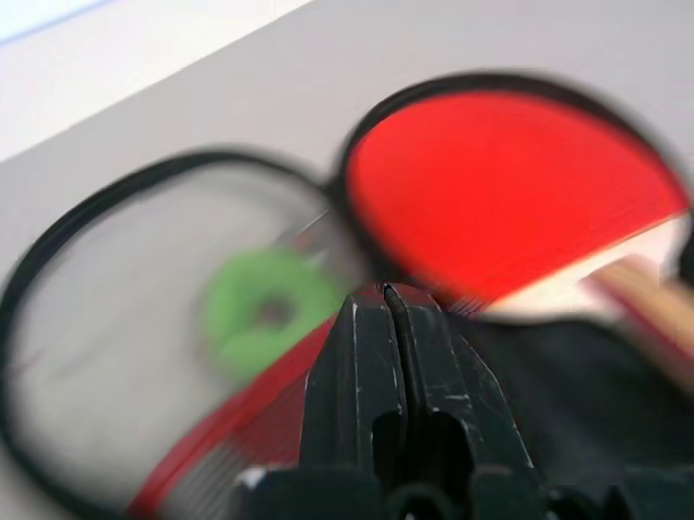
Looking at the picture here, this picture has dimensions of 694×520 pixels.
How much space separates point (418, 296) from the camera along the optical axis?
0.277 ft

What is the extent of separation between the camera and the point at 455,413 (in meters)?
0.06

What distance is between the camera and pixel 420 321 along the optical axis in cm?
7.5

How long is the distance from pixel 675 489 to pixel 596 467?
0.11 metres

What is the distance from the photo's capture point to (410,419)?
2.48 inches

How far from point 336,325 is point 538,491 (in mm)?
40

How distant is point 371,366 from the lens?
67mm

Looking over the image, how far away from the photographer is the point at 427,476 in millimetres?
63

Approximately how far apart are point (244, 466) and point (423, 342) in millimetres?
96

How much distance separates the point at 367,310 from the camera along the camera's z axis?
0.258 ft

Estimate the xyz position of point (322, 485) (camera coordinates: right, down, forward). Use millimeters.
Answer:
(-3, 27, 51)

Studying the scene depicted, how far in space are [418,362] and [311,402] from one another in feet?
0.06

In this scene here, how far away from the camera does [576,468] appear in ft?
0.45

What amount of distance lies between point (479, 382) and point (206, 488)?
4.33 inches

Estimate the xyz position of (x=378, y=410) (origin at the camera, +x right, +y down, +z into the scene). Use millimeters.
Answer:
(5, 21, 61)

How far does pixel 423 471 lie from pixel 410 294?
0.110 feet

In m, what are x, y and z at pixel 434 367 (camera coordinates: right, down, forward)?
(0.014, 0.017, 0.068)

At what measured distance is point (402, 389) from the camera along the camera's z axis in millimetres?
65
